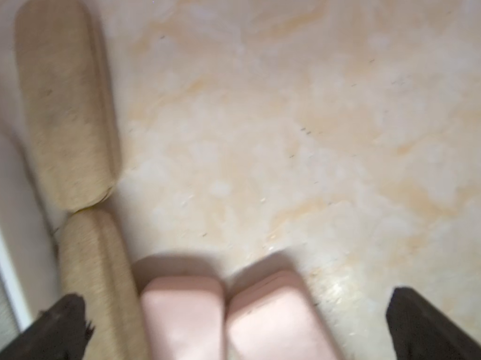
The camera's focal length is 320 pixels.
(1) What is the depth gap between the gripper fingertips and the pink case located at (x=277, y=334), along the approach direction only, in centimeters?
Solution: Approximately 9.0 cm.
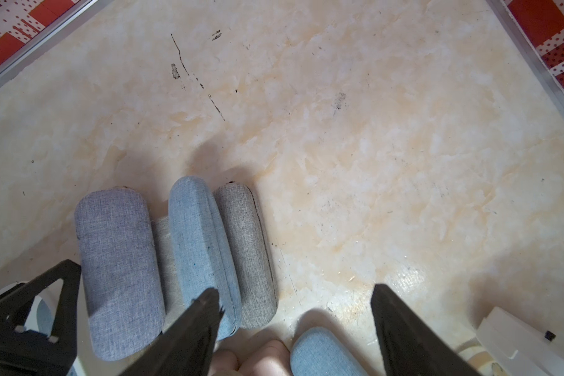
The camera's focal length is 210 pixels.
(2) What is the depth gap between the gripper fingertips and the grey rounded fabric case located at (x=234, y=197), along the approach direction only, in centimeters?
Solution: Approximately 15.5 cm.
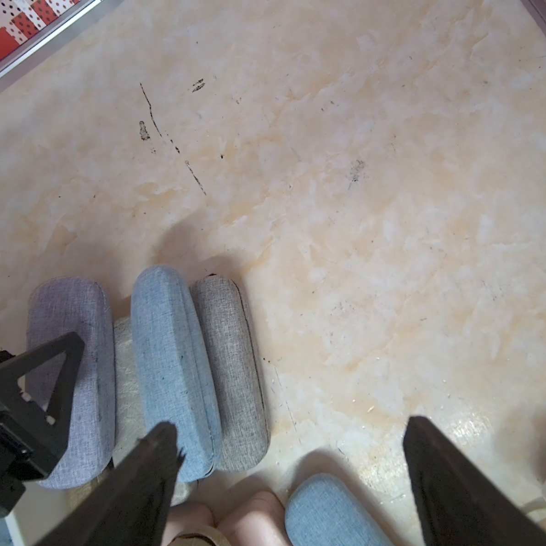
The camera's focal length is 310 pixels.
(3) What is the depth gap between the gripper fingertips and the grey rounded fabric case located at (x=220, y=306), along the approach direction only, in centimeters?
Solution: Approximately 17.2 cm.
